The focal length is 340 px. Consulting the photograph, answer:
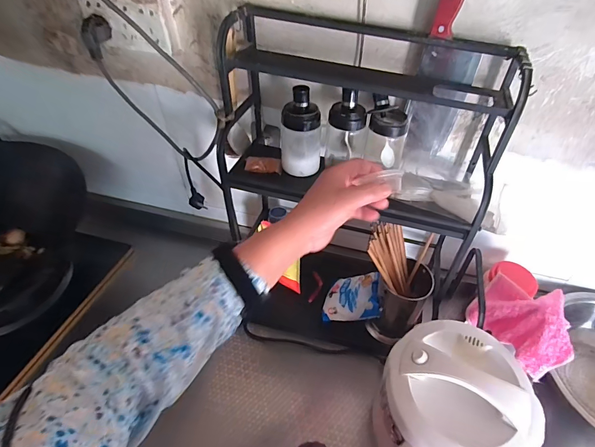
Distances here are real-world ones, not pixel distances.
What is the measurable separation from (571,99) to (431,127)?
20.5 cm

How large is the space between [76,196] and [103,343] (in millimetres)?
583

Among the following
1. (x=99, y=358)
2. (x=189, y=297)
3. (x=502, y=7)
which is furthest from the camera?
(x=502, y=7)

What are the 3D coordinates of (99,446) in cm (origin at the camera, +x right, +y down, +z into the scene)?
(-13.2, 15.2, 25.4)

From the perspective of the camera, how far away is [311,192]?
399 mm

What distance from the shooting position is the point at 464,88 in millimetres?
471

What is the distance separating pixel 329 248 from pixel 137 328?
62.5 centimetres

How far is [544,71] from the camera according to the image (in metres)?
0.46

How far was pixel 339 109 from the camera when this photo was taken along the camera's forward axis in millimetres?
533

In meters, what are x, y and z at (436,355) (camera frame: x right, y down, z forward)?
(0.204, 0.191, 0.475)

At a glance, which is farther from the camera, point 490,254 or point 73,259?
point 73,259

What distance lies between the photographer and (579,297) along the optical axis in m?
0.67

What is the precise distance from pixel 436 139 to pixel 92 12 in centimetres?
59.4

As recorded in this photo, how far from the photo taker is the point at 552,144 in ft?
1.69

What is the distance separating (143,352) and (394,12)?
51.0 centimetres

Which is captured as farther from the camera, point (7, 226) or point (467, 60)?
point (7, 226)

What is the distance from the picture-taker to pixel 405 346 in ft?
1.63

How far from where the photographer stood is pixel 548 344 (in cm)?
50.5

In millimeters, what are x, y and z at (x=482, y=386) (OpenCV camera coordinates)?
(259, 227, 447)

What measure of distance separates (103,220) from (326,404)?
0.69 meters

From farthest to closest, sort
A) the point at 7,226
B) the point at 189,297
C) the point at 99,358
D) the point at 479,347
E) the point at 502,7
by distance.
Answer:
the point at 7,226, the point at 479,347, the point at 502,7, the point at 189,297, the point at 99,358

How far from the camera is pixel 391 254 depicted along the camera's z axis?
23.85 inches

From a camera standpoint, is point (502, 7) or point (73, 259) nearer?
point (502, 7)
